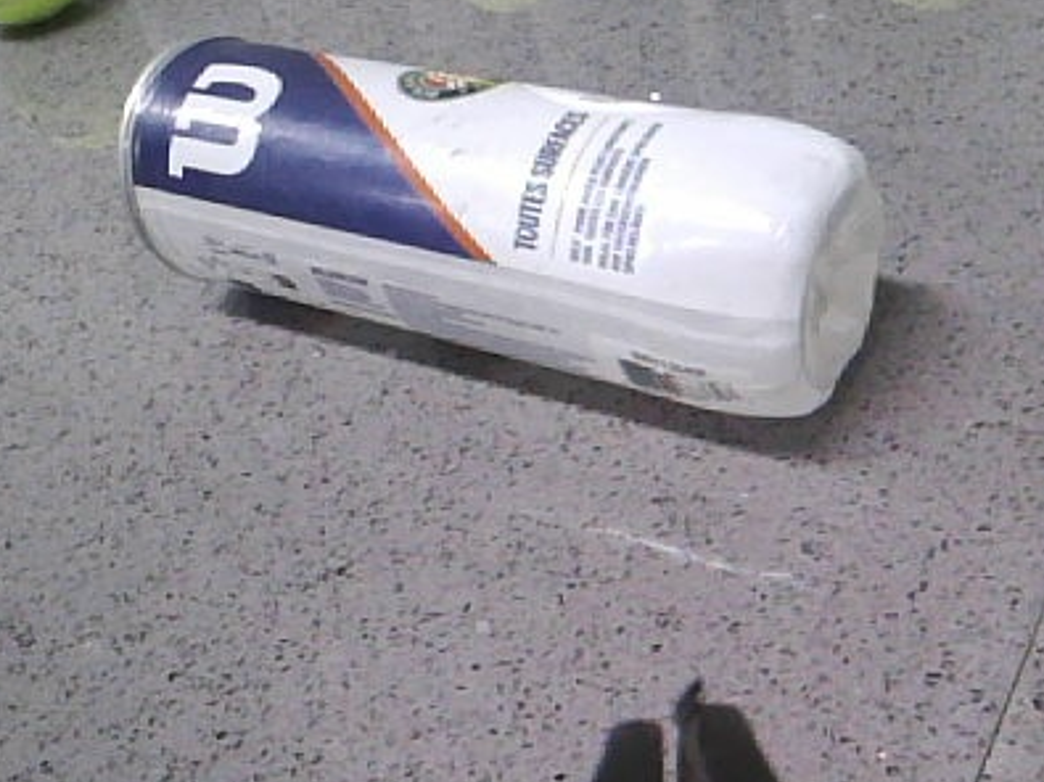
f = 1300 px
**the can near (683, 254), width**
about 2.8 inches

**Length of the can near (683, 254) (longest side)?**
about 8.4 inches

